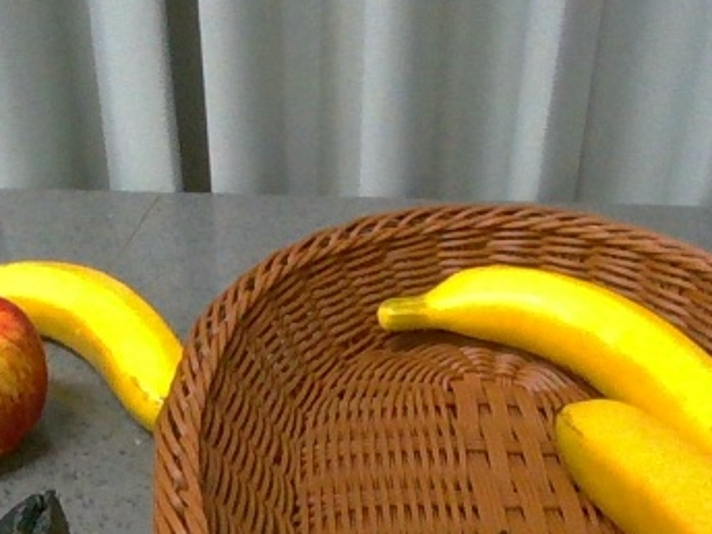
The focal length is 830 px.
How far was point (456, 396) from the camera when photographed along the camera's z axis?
14.89 inches

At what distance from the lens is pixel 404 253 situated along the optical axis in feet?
1.373

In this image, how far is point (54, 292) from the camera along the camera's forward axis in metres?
0.407

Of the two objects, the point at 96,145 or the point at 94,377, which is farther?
the point at 96,145

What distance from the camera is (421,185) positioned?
0.661 meters

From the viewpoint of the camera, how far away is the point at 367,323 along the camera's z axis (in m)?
0.407

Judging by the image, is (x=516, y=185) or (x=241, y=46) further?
(x=516, y=185)

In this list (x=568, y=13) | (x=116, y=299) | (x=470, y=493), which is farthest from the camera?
(x=568, y=13)

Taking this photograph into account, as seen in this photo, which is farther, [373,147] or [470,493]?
[373,147]

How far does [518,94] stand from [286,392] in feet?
1.176

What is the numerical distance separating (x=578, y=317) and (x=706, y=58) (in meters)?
0.333

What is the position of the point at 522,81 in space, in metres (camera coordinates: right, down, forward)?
(0.120, -0.134, 0.619)

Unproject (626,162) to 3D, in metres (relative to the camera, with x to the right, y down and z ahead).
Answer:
(0.210, -0.081, 0.663)

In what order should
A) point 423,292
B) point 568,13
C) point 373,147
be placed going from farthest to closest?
1. point 373,147
2. point 568,13
3. point 423,292

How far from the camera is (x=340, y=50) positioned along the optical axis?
624mm

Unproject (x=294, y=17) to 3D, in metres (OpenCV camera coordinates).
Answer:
(-0.045, -0.182, 0.615)

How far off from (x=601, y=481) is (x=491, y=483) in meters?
0.044

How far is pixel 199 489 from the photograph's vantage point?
0.770 ft

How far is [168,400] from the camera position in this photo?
0.925 ft

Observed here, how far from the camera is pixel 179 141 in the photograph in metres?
0.638

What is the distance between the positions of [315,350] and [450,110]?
32.1 cm

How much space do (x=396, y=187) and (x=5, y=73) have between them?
1.005 feet

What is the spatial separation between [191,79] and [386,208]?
6.87 inches
